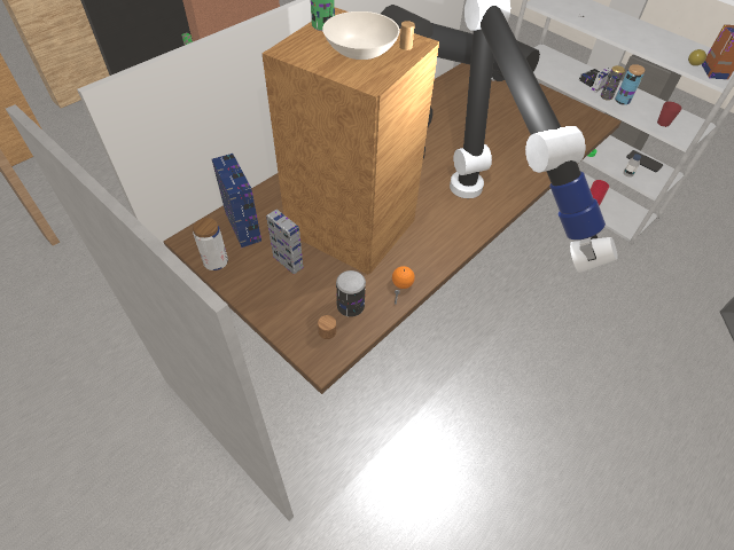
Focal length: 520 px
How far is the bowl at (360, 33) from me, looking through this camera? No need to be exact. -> 4 ft
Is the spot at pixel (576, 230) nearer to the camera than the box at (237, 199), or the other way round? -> The spot at pixel (576, 230)
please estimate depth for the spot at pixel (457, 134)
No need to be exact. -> 6 ft
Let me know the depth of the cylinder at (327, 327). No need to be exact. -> 4 ft
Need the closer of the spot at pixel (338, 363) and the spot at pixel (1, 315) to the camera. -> The spot at pixel (338, 363)
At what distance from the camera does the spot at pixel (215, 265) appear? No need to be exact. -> 5 ft
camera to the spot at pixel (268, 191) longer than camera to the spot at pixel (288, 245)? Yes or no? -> Yes
